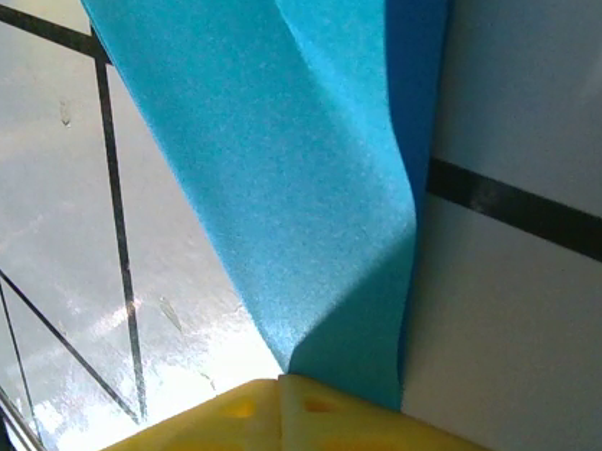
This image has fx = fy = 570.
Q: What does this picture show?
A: A piece of blue, paper-like material is at the tips of a yellow gripper, above a pale, shiny surface marked with black lines.
Q: Camera-wise, the sheet at column 268, row 107 or the point at column 29, row 105, which is closer?
A: the sheet at column 268, row 107
Q: Who is nearer to the camera, the point at column 431, row 317 or the point at column 30, row 113?
A: the point at column 431, row 317
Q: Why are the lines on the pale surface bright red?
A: They aren't red; the lines on the surface are black.
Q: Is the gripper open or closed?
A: It looks closed.
Q: Give the depth of the point at column 46, row 87 relative to the camera.
A: 120 millimetres
Q: How far does the camera sit from the point at column 362, row 237?
A: 69 millimetres
